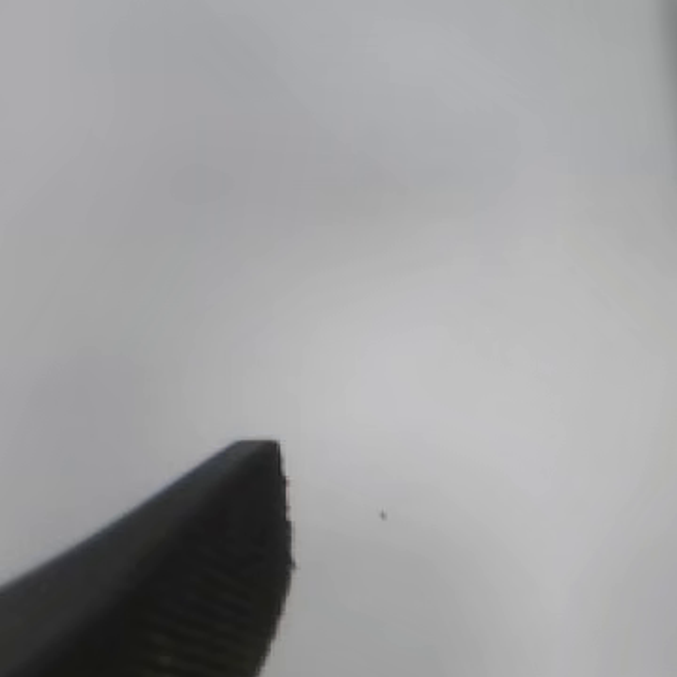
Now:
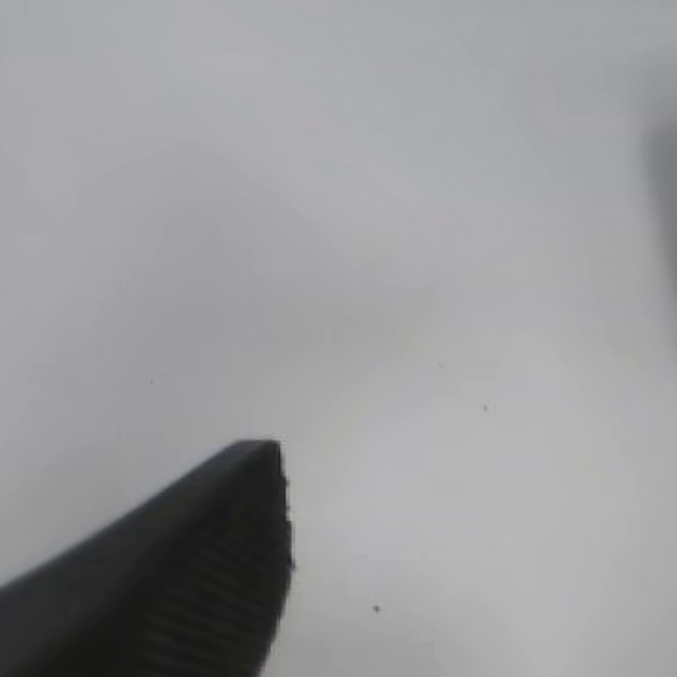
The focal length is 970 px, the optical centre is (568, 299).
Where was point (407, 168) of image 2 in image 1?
[402, 32]
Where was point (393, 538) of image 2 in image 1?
[396, 443]
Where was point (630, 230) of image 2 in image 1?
[646, 102]
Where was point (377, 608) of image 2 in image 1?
[381, 515]
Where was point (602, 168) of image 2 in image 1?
[616, 30]
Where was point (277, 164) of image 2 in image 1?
[260, 28]
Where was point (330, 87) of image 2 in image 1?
out of view
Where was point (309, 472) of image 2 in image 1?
[307, 373]
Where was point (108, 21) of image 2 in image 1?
out of view
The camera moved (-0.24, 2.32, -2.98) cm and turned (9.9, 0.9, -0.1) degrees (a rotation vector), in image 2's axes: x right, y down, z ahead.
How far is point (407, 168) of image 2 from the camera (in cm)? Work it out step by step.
In image 1: (402, 32)
Lens distortion: small
Corrected for the turn = (402, 32) rotated by (-9.9, -0.9, 0.1) degrees = (392, 205)
Shift in y = 205 - 168 = 37 px
Pixels from centre = 205 - 299 = -94 px
Depth = (focal length * move down - pixels from centre * move ahead) / shift = (970 * 2.32 - (-94) * (-2.98)) / 37 = (2250.4 - 280.12) / 37 = 1970.28 / 37 = 53.3 cm
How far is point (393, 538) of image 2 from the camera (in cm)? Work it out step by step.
In image 1: (396, 443)
Lens distortion: small
Corrected for the turn = (396, 443) rotated by (-9.9, -0.9, 0.1) degrees = (372, 621)
Shift in y = 621 - 538 = 83 px
Pixels from centre = 621 - 299 = 322 px
Depth = (focal length * move down - pixels from centre * move ahead) / shift = (970 * 2.32 - 322 * (-2.98)) / 83 = (2250.4 - (-959.56)) / 83 = 3209.96 / 83 = 38.7 cm
